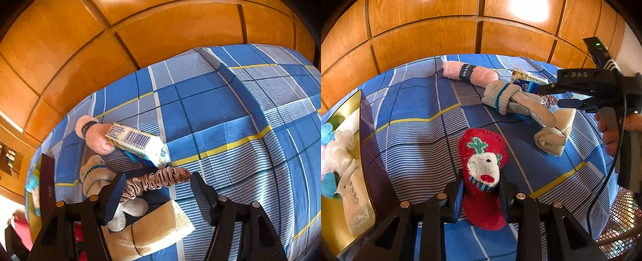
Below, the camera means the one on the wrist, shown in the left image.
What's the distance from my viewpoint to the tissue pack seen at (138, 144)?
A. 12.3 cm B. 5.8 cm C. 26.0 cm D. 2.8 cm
A.
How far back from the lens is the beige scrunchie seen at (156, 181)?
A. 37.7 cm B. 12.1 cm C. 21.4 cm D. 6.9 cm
B.
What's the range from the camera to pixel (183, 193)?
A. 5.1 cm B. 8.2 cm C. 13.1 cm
C.
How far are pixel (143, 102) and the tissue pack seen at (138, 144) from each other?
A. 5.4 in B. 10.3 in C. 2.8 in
A.
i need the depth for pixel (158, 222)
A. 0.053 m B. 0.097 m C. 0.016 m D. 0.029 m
B.
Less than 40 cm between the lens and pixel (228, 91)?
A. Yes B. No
A.
